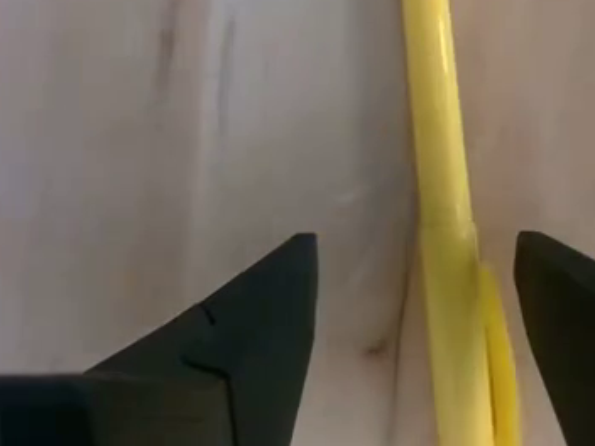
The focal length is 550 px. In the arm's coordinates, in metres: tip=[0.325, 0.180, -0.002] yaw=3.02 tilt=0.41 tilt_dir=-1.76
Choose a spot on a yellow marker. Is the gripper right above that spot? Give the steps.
Yellow marker: pixel (475, 396)
Spot straight below the gripper: (432, 264)
Offset right in the picture ~ 0.008 m
Offset up in the picture ~ -0.025 m
Picture right, in the arm's axes = (cos(yaw), sin(yaw)) = (cos(3.02), sin(3.02)) = (-0.993, 0.121)
Picture up, in the arm's axes = (-sin(yaw), cos(yaw)) = (-0.121, -0.993)
Move = offset right * picture right + offset up * picture up = 0.008 * (-0.993, 0.121) + (-0.025) * (-0.121, -0.993) = (-0.005, 0.026) m
Target = tip + move = (0.325, 0.180) + (-0.005, 0.026) = (0.320, 0.206) m
Length of the move = sqrt((-0.005)**2 + 0.026**2) = 0.026 m
Lined up (within 0.02 m)? 0.026 >= 0.02, so no
